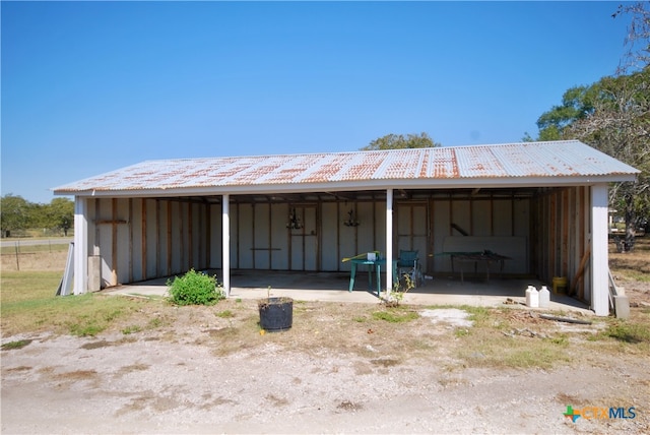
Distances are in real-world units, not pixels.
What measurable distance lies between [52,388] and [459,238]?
10.2 meters

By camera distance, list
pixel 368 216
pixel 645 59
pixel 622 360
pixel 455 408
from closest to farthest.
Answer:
pixel 455 408
pixel 622 360
pixel 645 59
pixel 368 216

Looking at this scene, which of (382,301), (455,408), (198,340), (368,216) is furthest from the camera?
(368,216)

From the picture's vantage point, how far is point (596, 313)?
6668 millimetres

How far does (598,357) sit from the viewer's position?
185 inches

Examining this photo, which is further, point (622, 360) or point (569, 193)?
point (569, 193)

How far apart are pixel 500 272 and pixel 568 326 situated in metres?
5.74

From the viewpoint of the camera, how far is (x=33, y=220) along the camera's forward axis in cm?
4131

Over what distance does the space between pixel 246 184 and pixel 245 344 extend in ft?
11.9

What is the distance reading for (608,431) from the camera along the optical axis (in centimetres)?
306

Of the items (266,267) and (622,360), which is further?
(266,267)

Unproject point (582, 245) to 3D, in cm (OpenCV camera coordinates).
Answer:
(448, 49, 747)

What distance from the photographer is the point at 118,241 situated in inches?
404

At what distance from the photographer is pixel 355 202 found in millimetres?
12656

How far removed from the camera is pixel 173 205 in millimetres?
12023

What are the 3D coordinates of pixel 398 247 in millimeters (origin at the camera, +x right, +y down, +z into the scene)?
(2122, 863, 12359)

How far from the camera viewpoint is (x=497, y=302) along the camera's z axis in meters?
7.71

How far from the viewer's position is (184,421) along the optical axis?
3332 millimetres

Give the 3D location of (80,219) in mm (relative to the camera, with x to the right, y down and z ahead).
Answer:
(-5303, 33, 9312)

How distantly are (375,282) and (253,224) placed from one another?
15.7 ft

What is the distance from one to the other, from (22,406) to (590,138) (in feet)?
60.1

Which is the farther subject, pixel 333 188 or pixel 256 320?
pixel 333 188

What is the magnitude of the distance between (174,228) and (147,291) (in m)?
2.95
